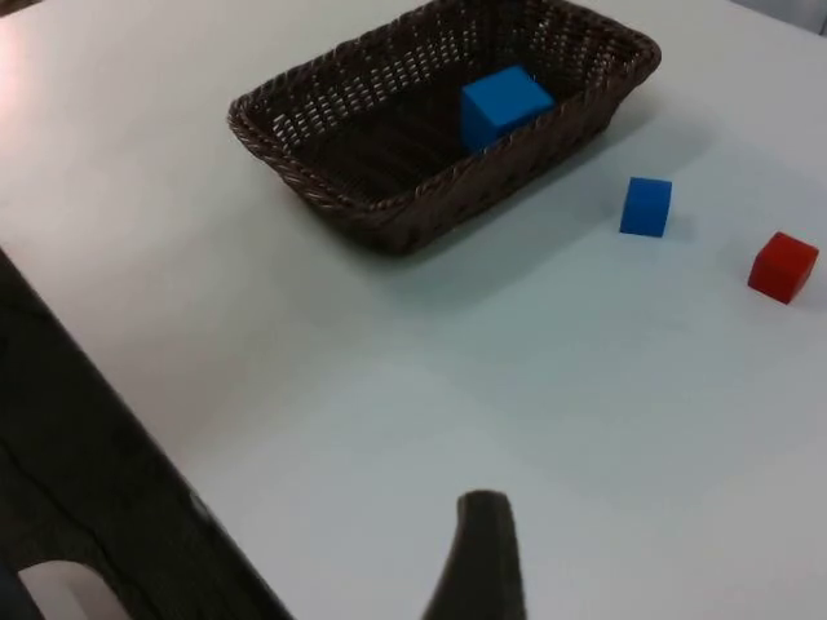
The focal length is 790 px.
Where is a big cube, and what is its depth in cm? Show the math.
Pixel: (504, 105)
Opposite edges: (460, 127), (534, 81)
Span in the image = √((534 − 460)² + (127 − 81)²) = 87 px
True span ≈ 6.4 cm
Depth = focal length × true span ÷ span in the image = 790 × 6.4 ÷ 87 = 58.1 cm
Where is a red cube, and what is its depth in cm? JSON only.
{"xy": [785, 268], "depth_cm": 49.6}
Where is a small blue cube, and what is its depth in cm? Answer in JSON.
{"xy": [644, 207], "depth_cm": 54.4}
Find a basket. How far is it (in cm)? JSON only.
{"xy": [339, 195], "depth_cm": 50.1}
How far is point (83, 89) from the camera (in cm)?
72.9
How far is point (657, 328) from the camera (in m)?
0.503
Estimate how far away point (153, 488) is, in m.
1.321
